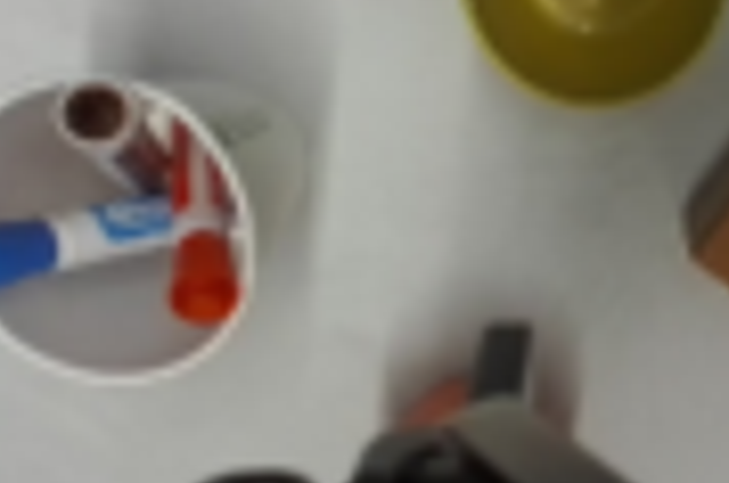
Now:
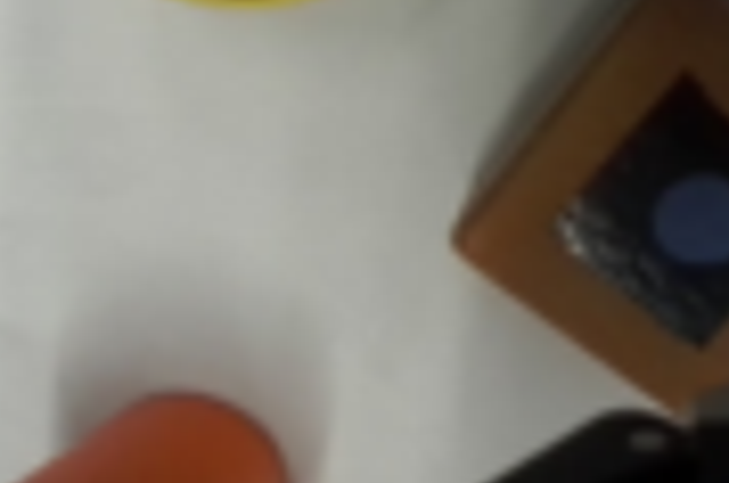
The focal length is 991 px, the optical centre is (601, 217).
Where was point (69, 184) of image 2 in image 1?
[401, 227]
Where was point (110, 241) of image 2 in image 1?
[427, 266]
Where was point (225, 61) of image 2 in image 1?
[513, 136]
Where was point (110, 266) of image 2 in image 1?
[427, 284]
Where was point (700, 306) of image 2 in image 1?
out of view
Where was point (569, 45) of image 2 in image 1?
out of view
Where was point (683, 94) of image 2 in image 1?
out of view
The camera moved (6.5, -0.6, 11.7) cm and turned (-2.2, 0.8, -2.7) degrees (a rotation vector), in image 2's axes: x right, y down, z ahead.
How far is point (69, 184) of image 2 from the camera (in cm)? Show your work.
Match in image 1: (401, 227)
Lens distortion: small
With the camera's turn undone = (401, 227) rotated by (2.2, -0.8, 2.7) degrees = (387, 179)
Parallax in x = 387 - 69 = 318 px
Pixels from centre = 387 - 601 = -214 px
Depth = (focal length * move right - pixels from centre * move ahead) / parallax = (991 * 6.5 - (-214) * 11.7) / 318 = (6441.5 - (-2503.8)) / 318 = 8945.3 / 318 = 28.1 cm
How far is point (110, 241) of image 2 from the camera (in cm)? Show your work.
Match in image 1: (427, 266)
Lens distortion: small
With the camera's turn undone = (427, 266) rotated by (2.2, -0.8, 2.7) degrees = (412, 219)
Parallax in x = 412 - 110 = 302 px
Pixels from centre = 412 - 601 = -189 px
Depth = (focal length * move right - pixels from centre * move ahead) / parallax = (991 * 6.5 - (-189) * 11.7) / 302 = (6441.5 - (-2211.3)) / 302 = 8652.8 / 302 = 28.7 cm
